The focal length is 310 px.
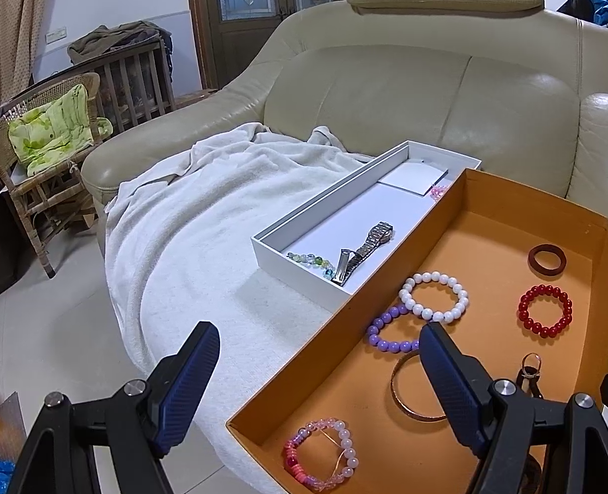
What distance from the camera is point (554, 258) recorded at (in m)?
0.262

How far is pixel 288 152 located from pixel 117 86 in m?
1.564

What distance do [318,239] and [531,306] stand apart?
24.3cm

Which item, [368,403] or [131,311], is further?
[131,311]

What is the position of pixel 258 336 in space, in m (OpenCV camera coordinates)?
(-0.042, 0.083, 0.272)

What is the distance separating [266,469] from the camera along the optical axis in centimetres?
13.1

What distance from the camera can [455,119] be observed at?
0.443m

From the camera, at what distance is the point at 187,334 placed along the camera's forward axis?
0.297 metres

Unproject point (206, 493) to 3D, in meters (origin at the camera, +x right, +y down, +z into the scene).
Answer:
(-0.227, 0.555, 0.499)

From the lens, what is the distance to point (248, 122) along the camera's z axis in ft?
2.448

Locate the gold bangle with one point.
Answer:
[410,389]

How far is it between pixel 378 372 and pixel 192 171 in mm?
511

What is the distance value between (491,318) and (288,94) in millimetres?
668

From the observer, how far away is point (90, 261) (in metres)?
1.161

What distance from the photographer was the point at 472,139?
1.396 feet

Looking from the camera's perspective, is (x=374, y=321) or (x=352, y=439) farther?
(x=374, y=321)

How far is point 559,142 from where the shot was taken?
34.9cm

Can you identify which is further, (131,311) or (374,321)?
(131,311)
